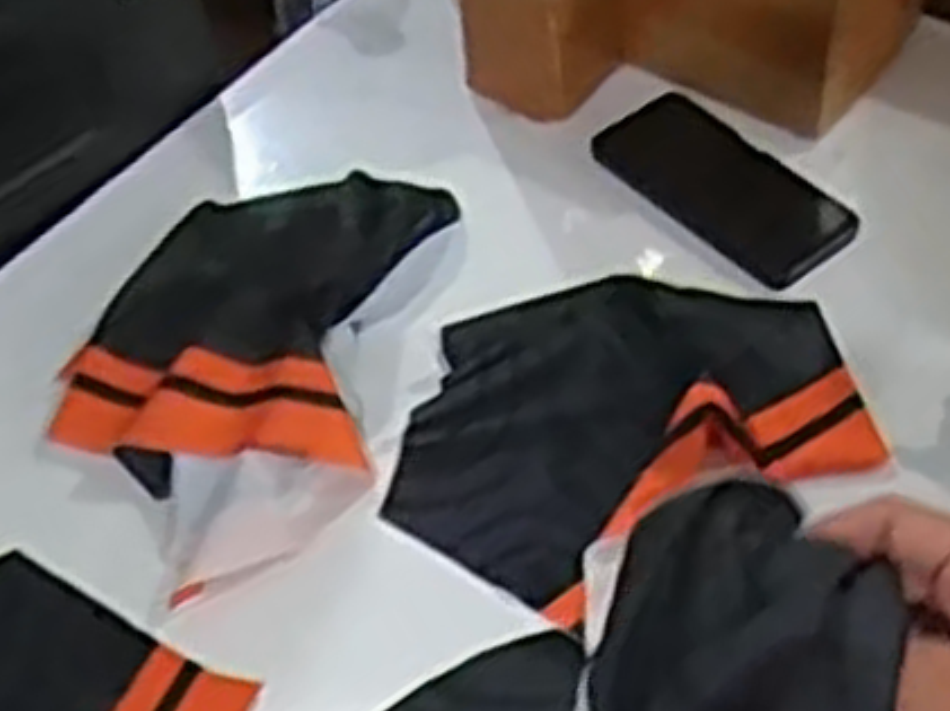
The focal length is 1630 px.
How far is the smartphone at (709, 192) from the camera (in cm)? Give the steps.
Edge pixels: (620, 118), (827, 260)
True size parallel to the image plane: about 15.7 cm
Size in pixels = sqrt((827 - 620)^2 + (260 - 118)^2) = 251 px
Depth = focal length * true size / size in pixels = 1630 * 15.7 / 251 = 102.0 cm
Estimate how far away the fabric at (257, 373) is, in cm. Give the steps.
Edge pixels: (147, 495), (451, 194)
True size parallel to the image plane: about 23.4 cm
Size in pixels = sqrt((451 - 147)^2 + (495 - 194)^2) = 428 px
Depth = focal length * true size / size in pixels = 1630 * 23.4 / 428 = 89.1 cm
